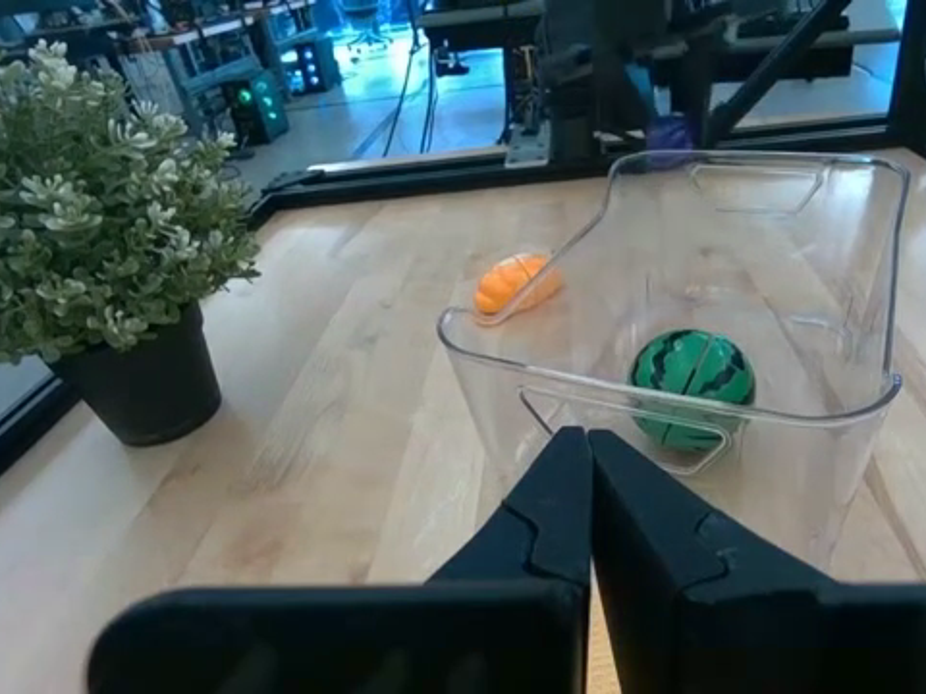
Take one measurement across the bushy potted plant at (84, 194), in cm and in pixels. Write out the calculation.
Actual span ≈ 17.5 cm
Opposite edges: (84, 72), (84, 398)
Span in pixels = 398 − 72 = 326 px
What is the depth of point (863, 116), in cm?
73.0
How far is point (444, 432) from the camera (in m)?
0.37
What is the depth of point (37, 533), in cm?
33.7
